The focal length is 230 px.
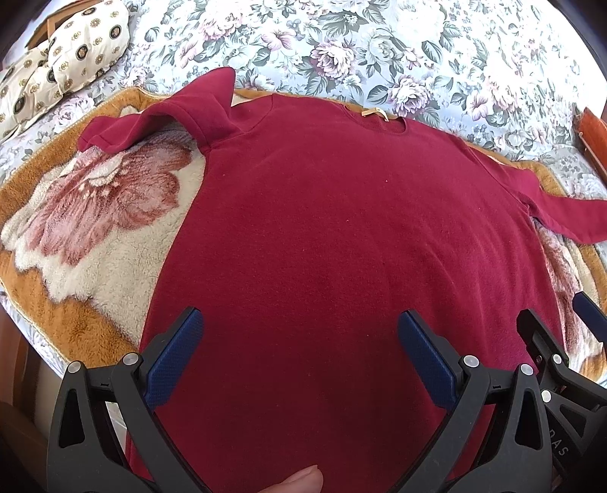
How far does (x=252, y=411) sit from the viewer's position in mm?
101

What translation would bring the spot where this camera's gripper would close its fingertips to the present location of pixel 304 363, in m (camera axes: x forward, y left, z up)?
(-0.013, -0.002, -0.027)

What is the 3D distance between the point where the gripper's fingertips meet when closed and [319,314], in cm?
1.1

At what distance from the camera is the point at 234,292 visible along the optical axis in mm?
130

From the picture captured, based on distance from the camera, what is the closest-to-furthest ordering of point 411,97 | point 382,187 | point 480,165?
point 382,187 → point 480,165 → point 411,97

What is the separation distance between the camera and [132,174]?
188 mm

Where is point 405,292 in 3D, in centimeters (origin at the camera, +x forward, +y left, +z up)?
(13.6, -6.6, -2.7)

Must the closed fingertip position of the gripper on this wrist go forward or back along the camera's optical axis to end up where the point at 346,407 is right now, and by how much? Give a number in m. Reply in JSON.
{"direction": "back", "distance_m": 0.025}

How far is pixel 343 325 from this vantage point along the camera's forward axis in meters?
0.129

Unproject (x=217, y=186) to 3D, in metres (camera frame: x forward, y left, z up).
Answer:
(0.174, 0.066, 0.051)

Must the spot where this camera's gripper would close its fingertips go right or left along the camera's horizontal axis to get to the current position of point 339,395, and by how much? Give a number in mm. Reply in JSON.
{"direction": "right", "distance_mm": 22}

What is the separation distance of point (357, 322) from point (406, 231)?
0.080m

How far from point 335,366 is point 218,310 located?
73 millimetres

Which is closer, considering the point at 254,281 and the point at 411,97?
the point at 254,281

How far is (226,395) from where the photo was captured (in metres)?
0.104

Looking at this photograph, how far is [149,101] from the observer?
364mm

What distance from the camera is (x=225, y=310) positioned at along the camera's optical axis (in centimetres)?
12.5

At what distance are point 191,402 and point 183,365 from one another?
31 mm

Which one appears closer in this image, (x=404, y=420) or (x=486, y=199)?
(x=404, y=420)

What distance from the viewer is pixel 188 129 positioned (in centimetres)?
18.2

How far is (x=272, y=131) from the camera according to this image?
0.229 metres

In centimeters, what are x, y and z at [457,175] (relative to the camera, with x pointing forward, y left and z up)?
(21.7, -18.2, 8.7)

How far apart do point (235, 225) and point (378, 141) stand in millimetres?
189

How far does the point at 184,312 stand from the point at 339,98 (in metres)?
0.425

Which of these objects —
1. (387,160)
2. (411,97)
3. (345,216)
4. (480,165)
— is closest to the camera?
(345,216)

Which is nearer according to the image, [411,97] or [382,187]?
[382,187]

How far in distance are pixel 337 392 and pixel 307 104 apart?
339mm
